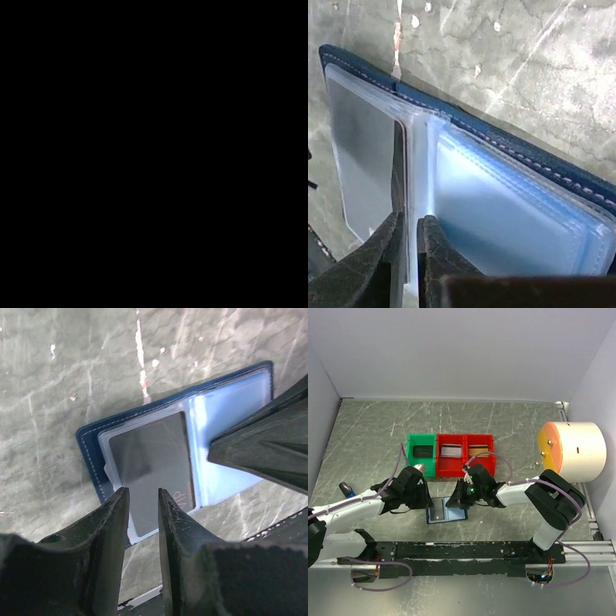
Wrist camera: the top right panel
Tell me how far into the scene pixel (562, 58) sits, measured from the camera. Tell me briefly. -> Maybe 10.1 cm.
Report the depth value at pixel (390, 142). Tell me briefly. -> It's 15.8 cm away.
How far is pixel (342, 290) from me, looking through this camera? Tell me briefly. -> It's roughly 7.7 cm from the lens.
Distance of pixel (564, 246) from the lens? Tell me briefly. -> 10.8 cm from the camera.
